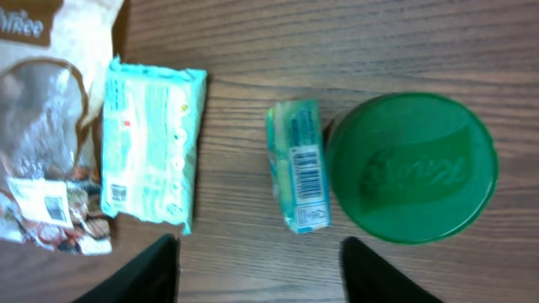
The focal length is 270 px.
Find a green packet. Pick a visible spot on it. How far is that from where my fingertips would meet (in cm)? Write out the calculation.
Where the fingertips would meet: at (266, 250), depth: about 9.5 cm
Green packet: at (295, 133), depth: about 15.2 cm
Forward = object depth - fingertip depth = 15.2 - 9.5 = 5.7 cm
Right of the fingertips: about 1.6 cm
Down from the fingertips: about -4.4 cm
Distance = sqrt(forward^2 + right^2 + down^2) = sqrt(5.7^2 + 1.6^2 + (-4.4)^2) = 7.4 cm
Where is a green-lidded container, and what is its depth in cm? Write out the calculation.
Location: (413, 158)
Opposite edges: (333, 188), (493, 145)
Span in the image = sqrt((493 - 333)^2 + (188 - 145)^2) = 166 px
Actual span: about 6.5 cm
Distance from the camera = focal length * actual span / span in the image = 270 * 6.5 / 166 = 10.6 cm
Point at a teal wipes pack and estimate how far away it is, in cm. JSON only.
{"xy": [154, 95], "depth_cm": 18.7}
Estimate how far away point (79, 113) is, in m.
0.208
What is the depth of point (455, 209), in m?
0.111
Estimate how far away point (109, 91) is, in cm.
19.7
